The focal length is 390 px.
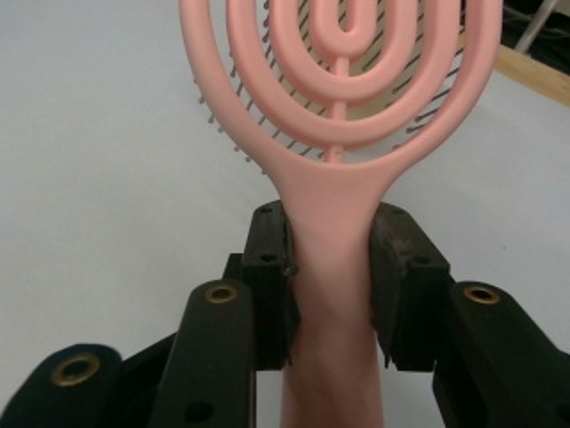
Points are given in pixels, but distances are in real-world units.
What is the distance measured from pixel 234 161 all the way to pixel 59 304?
12.4 centimetres

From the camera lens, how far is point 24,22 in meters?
0.31

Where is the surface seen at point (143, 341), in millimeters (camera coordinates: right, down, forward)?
(-64, 58, 177)

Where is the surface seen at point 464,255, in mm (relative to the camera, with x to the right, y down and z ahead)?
(104, 24, 223)

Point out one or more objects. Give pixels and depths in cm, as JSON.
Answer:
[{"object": "hairbrush", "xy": [341, 134], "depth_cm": 8.7}]

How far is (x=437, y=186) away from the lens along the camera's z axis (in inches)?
10.01

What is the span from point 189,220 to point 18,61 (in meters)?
0.20

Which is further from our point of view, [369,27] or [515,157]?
[515,157]

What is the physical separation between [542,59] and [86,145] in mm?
1879

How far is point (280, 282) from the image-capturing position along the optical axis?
75 millimetres

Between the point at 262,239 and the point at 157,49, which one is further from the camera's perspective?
the point at 157,49

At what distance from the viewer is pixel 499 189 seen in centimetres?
25.8

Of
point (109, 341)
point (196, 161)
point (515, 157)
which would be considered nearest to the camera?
point (109, 341)

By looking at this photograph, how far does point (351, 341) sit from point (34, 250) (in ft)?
0.59

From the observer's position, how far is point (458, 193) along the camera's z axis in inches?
9.92

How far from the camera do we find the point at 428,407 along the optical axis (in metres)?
0.17

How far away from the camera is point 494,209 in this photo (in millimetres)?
247

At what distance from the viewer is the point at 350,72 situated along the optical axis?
9.1 cm
